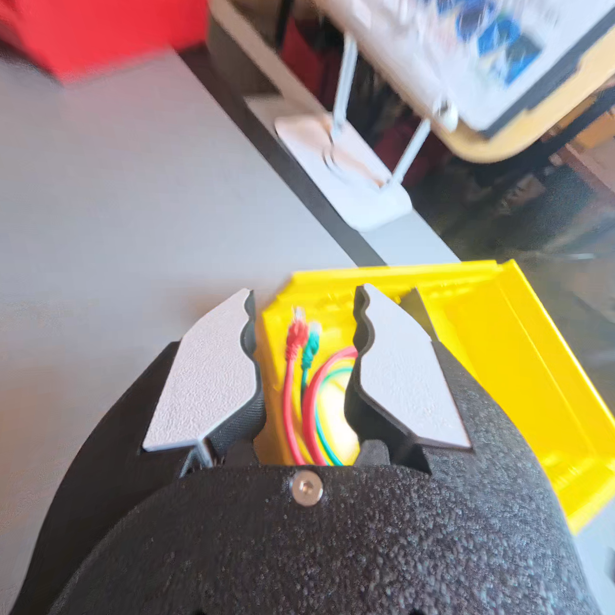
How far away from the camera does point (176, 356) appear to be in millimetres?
85

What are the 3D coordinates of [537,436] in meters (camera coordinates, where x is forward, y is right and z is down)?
(0.290, 0.259, 0.145)

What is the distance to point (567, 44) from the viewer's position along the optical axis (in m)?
0.211

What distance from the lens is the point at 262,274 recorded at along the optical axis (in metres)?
0.298

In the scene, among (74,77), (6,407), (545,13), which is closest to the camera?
(6,407)

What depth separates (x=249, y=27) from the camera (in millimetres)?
508

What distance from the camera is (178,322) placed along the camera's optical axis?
245 mm

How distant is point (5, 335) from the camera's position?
19.8 centimetres

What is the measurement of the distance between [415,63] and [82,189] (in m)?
0.365

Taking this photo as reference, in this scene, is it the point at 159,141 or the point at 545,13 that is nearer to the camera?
the point at 545,13

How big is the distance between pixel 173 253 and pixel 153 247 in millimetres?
19

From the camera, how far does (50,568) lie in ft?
0.141

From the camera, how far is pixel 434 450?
60mm

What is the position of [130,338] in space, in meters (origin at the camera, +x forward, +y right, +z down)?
(0.227, -0.155, 0.027)

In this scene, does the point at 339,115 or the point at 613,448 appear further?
the point at 339,115

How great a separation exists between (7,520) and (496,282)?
0.473 m

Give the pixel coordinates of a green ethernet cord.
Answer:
(311, 346)

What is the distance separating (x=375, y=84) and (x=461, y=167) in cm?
100.1
